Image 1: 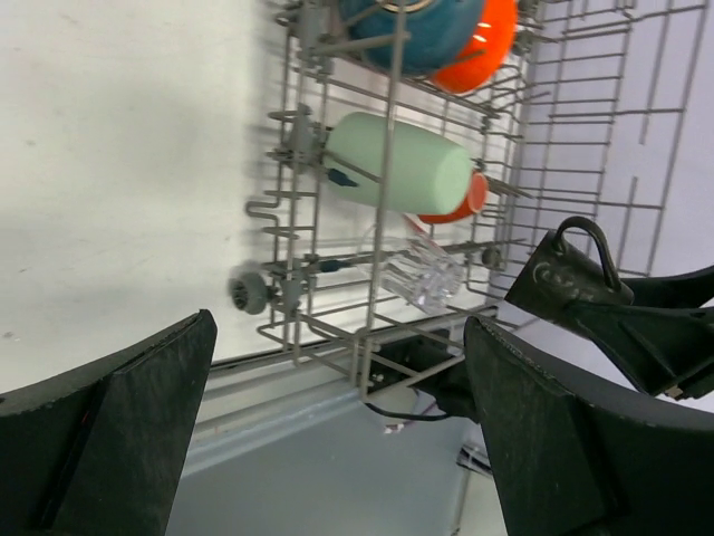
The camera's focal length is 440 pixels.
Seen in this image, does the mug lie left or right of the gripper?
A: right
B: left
A
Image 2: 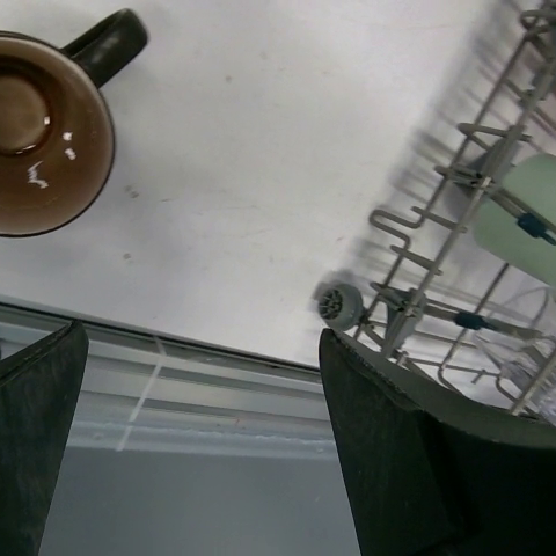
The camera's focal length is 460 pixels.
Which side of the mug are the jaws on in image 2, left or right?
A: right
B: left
A
